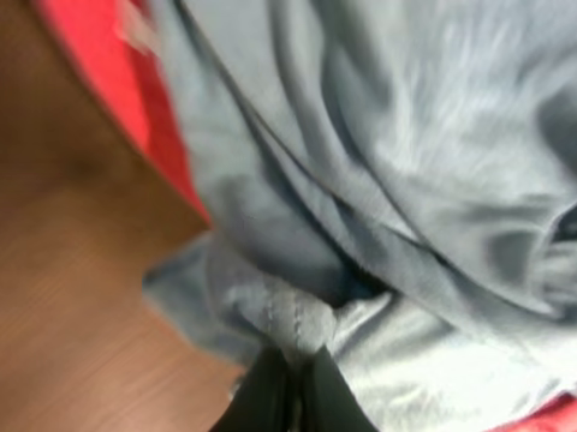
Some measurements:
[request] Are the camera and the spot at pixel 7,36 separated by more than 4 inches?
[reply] Yep
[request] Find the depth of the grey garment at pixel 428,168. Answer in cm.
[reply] Roughly 12.9 centimeters from the viewpoint.
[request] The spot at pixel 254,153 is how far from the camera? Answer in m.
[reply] 0.133 meters.
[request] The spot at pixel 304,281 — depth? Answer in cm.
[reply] I'd say 13.9 centimeters.
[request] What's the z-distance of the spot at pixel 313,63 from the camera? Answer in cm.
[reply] The camera is 12.1 centimeters from the spot at pixel 313,63.
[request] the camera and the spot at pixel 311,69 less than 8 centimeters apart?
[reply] Nope
